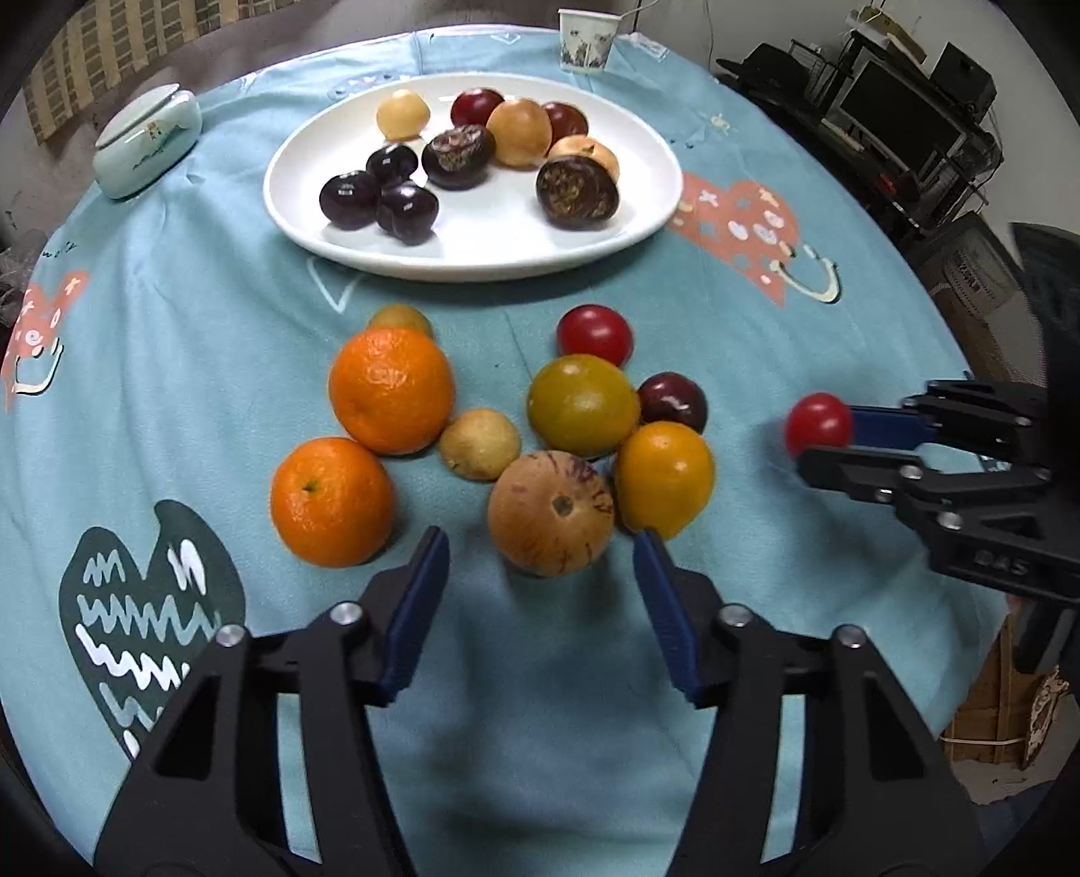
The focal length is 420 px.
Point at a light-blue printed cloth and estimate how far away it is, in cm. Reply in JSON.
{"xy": [202, 377], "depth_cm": 15.0}
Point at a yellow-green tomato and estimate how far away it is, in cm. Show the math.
Pixel: (582, 403)
Edge pixels: (543, 367), (620, 444)
Span in pixels = sqrt((620 - 543)^2 + (444 - 367)^2) = 109 px
Physical span: about 3.8 cm
Distance = focal length * physical span / span in pixels = 420 * 3.8 / 109 = 14.6 cm
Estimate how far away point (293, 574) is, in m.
0.126
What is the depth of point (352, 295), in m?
0.176
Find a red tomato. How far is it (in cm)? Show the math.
Pixel: (595, 334)
Edge pixels: (557, 325), (633, 341)
Span in pixels = sqrt((633 - 557)^2 + (341 - 325)^2) = 78 px
Physical span: about 3.2 cm
Distance = focal length * physical span / span in pixels = 420 * 3.2 / 78 = 17.2 cm
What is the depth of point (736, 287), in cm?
21.9
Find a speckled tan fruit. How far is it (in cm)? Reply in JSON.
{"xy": [551, 521], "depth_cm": 12.1}
